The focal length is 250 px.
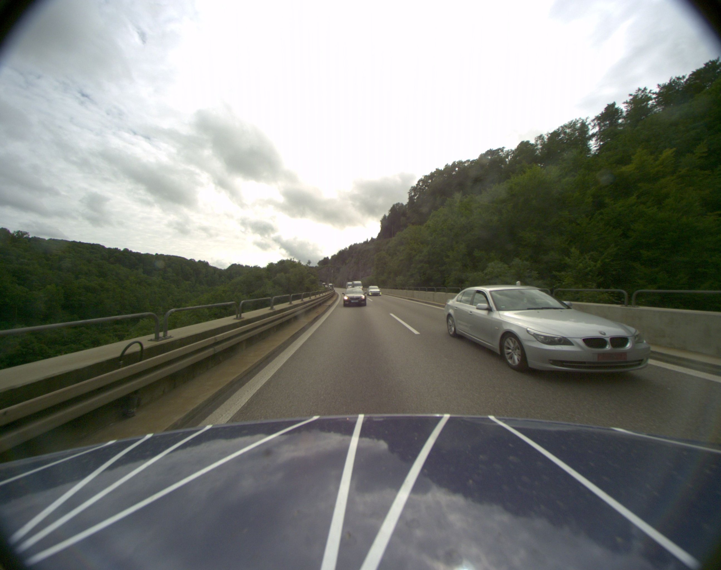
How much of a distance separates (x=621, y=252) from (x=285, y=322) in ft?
82.5

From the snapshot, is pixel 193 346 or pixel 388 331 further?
pixel 388 331

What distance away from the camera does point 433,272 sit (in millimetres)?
35058

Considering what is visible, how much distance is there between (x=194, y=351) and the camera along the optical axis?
4095 millimetres

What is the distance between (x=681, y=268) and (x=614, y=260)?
3467 millimetres

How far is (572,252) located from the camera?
19.5 m

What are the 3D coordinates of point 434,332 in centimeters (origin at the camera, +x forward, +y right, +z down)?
(861, 245, 151)

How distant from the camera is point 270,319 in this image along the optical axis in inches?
299

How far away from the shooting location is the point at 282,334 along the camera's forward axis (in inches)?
334

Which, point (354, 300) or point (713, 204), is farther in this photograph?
point (713, 204)

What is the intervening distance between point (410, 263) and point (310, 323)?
35765mm

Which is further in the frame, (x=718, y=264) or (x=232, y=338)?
(x=718, y=264)

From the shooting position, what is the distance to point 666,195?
72.0 feet

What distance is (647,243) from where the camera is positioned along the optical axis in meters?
18.5

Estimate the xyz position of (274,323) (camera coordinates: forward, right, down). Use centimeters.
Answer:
(755, -260, 107)

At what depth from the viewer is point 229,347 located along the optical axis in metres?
5.01

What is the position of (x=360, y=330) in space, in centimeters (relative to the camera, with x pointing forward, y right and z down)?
(948, -5, 160)

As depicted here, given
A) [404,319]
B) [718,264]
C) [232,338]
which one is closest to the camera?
[232,338]

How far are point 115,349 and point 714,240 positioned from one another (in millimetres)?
100811

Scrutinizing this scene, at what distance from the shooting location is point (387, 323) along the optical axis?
10851 mm

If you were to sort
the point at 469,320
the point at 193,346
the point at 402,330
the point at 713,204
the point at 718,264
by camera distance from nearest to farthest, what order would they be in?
1. the point at 193,346
2. the point at 469,320
3. the point at 402,330
4. the point at 718,264
5. the point at 713,204

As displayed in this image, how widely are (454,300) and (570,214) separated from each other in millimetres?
29823

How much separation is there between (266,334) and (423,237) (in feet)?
141
